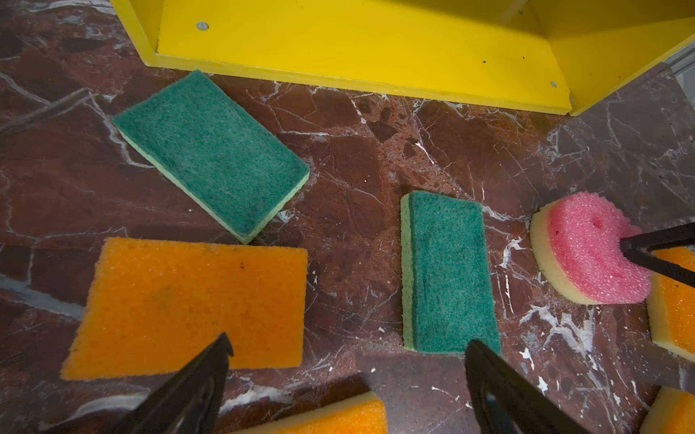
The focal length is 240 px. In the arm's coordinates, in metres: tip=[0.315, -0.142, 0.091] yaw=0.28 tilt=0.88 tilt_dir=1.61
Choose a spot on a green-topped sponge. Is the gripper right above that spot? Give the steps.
Green-topped sponge: pixel (447, 270)
Where the gripper would land: (311, 341)
Gap right in the picture ≈ 0.103 m
Gap up in the picture ≈ 0.045 m
Picture right, in the arm's axes = (cos(yaw), sin(yaw)) = (cos(0.28), sin(0.28)) = (0.961, 0.276)
Picture up, in the arm's axes = (-sin(yaw), cos(yaw)) = (-0.276, 0.961)
Move = gap right × picture right + gap up × picture up = 0.103 × (0.961, 0.276) + 0.045 × (-0.276, 0.961) = (0.087, 0.072) m
Goal = tip + move = (0.315, -0.142) + (0.087, 0.072) = (0.402, -0.070) m
Distance to move = √(0.087² + 0.072²) = 0.113 m
Lined up (within 0.02 m)? 0.113 ≥ 0.02, so no
